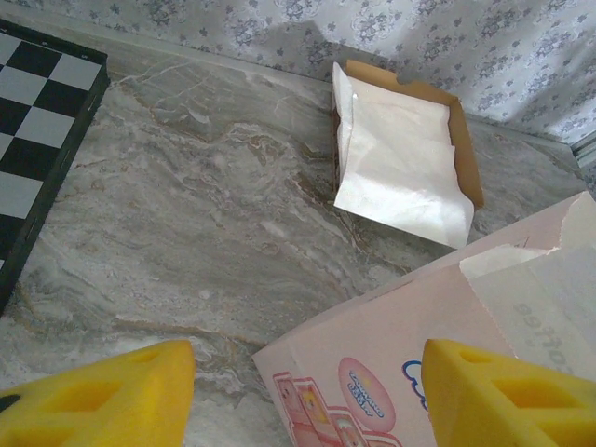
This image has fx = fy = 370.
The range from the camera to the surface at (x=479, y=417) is 2.5in.
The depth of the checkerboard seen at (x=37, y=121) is 14.2in.
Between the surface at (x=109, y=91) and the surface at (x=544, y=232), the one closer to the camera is the surface at (x=544, y=232).
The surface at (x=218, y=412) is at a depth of 13.7in.
